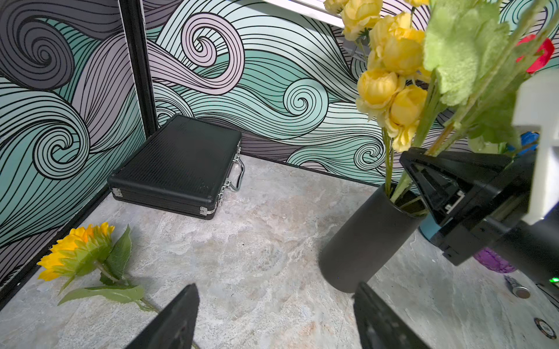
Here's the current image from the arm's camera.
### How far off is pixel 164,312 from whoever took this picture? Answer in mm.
Estimated at 74 millimetres.

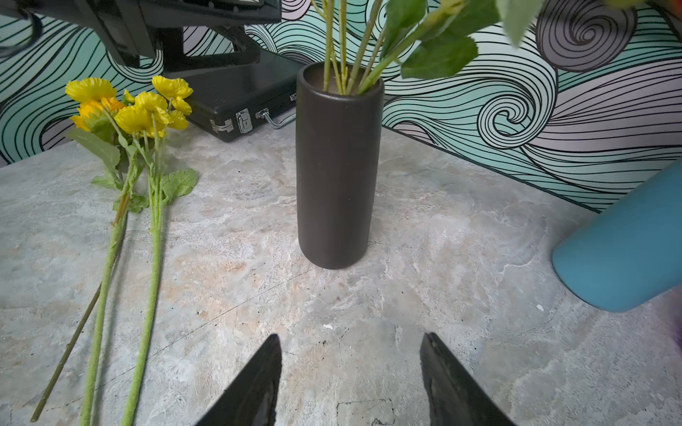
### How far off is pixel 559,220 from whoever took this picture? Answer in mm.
Estimated at 443 millimetres.

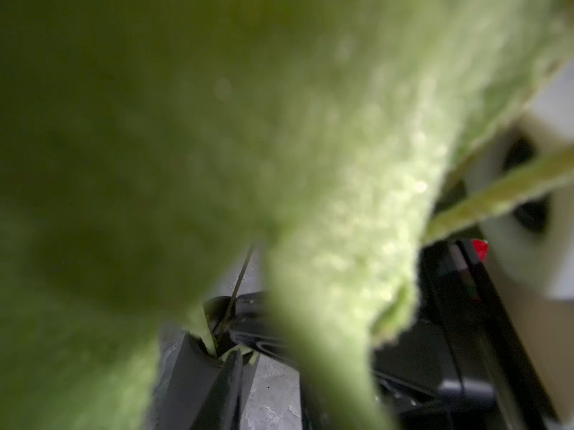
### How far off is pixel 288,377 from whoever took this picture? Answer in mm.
Estimated at 411 millimetres.

